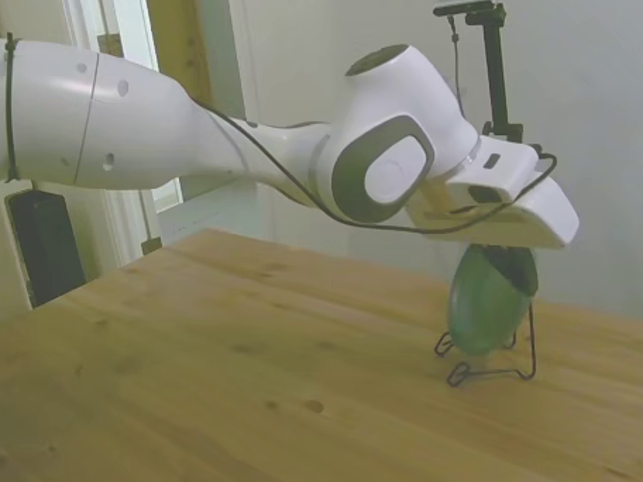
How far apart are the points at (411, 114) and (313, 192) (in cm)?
11.9
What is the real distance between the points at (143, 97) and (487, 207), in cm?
35.2
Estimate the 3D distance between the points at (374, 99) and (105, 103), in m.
0.243
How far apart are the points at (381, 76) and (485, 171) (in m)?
0.140
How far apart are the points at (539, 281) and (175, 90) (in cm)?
48.0
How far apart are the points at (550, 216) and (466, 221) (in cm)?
10.7
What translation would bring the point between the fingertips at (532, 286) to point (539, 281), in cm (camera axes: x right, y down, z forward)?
0.6, -0.8, -0.6
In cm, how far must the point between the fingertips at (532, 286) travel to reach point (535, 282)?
1.4
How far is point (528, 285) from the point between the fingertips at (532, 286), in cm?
2.1
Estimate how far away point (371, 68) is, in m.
0.519
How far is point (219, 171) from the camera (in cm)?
56.7
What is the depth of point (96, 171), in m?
0.416
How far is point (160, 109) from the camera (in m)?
0.423
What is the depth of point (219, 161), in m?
0.561
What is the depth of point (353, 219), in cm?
51.8
